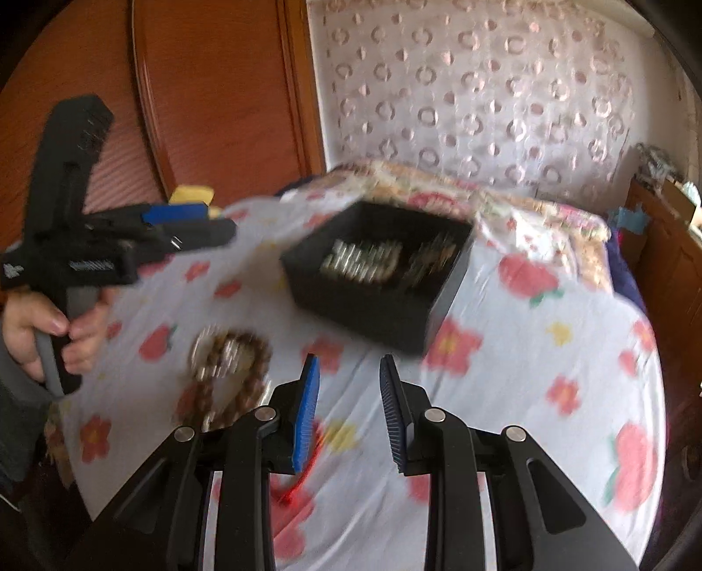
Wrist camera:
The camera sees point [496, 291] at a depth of 236 millimetres.
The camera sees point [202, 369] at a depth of 179 millimetres.
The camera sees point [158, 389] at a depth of 183 millimetres.
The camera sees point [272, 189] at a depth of 1134 millimetres.
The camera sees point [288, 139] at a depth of 1103 millimetres.
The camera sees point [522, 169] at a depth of 1454 millimetres.
